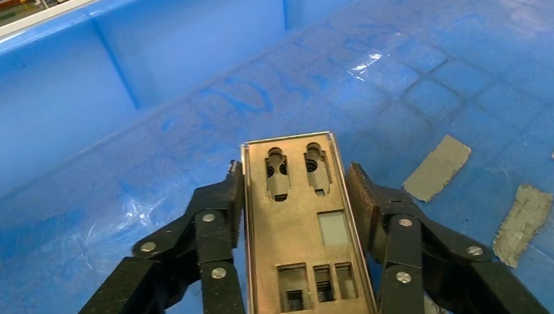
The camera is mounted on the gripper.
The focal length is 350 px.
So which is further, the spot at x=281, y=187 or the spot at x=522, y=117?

the spot at x=522, y=117

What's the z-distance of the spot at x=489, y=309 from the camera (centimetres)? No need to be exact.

Roughly 9 cm.

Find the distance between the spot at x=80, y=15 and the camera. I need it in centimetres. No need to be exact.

Maybe 18 cm.

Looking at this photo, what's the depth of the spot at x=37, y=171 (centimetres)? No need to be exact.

Looks like 21 cm.

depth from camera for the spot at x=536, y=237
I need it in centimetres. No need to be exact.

Roughly 16 cm.

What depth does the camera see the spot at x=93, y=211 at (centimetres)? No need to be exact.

19 cm from the camera.

